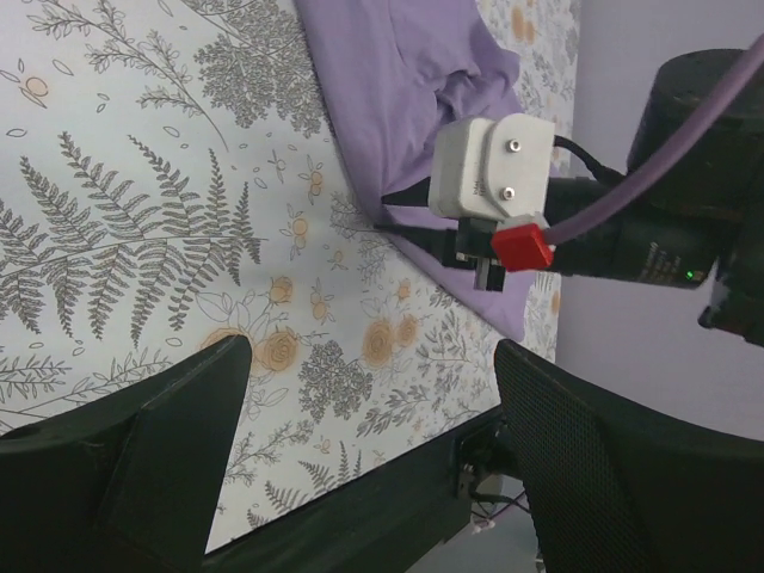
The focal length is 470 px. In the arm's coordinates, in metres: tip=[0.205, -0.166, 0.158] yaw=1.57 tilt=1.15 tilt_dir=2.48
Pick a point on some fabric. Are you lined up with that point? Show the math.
Fabric: pixel (404, 66)
Where the gripper would land if it went straight down: (142, 313)
Error right in the image ≈ 0.216 m
Error up in the image ≈ 0.185 m
Image right, in the arm's axes = (cos(yaw), sin(yaw)) = (cos(1.57), sin(1.57)) = (0.001, 1.000)
Image up, in the arm's axes = (-sin(yaw), cos(yaw)) = (-1.000, 0.001)
Move = error right · image right + error up · image up = 0.216 · (0.001, 1.000) + 0.185 · (-1.000, 0.001) = (-0.185, 0.216) m
Target = tip + move = (0.205, -0.166) + (-0.185, 0.216) = (0.020, 0.050) m
Distance to move = √((-0.185)² + 0.216²) = 0.284 m
Lined up (within 0.02 m)? 0.284 ≥ 0.02, so no
